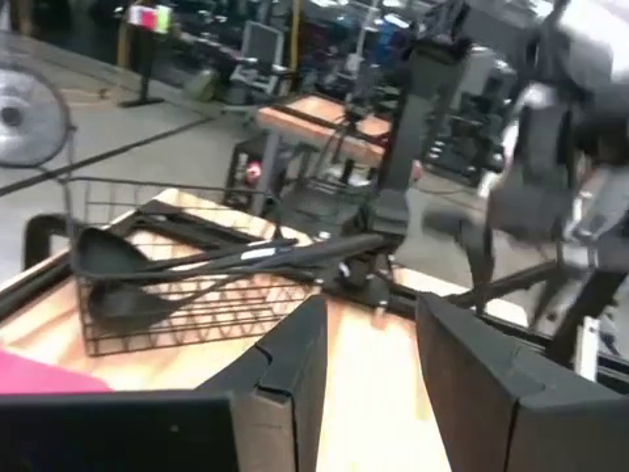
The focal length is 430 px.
Q: depth of the point at [214, 241]
Answer in meters.
A: ~0.721 m
Q: Depth reading at the point at [147, 219]? Answer in meters.
A: ~0.713 m
Q: Along the viewing direction, how far away is the point at [353, 112]? Answer in meters.
A: ~1.871 m
Q: Say the depth of the point at [469, 331]. Answer in meters.
A: ~0.080 m
Q: Camera distance of the point at [277, 255]? Answer in meters.
A: ~0.511 m
Q: Is the point at [118, 49] located more distant from the camera compared to the point at [328, 146]? True or false?
A: True
